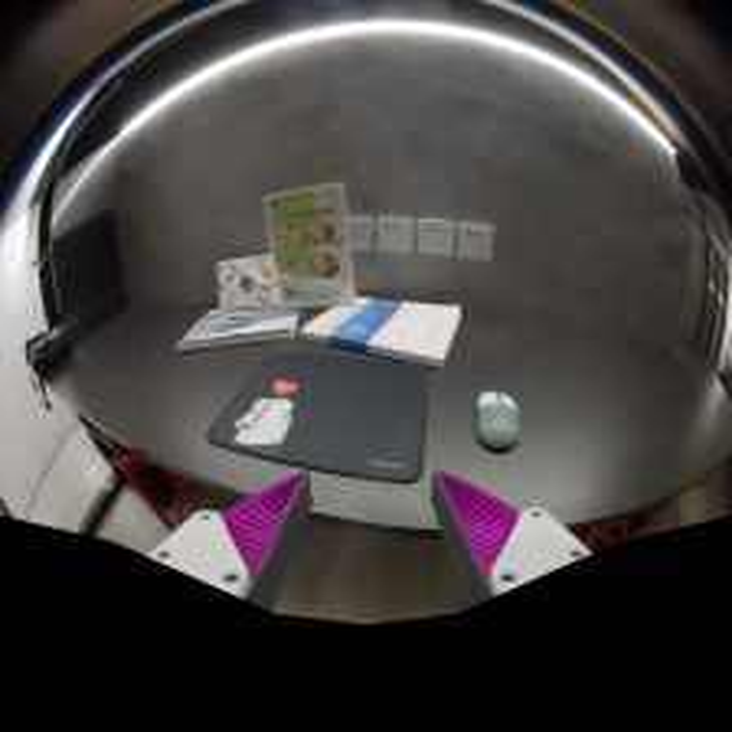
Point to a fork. Not visible
Where in the image do you see the mouse, and how far from the camera (in centimetres)? (498, 416), 34.8 centimetres
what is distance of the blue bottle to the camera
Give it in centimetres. Not visible
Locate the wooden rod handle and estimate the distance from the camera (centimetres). Can't see any wooden rod handle
Who's closer to the camera, the mousepad or the spot at (325, 488)? The spot at (325, 488)
Looking at this photo, what's the depth of the spot at (312, 459), in centimetres? Approx. 32.4 centimetres
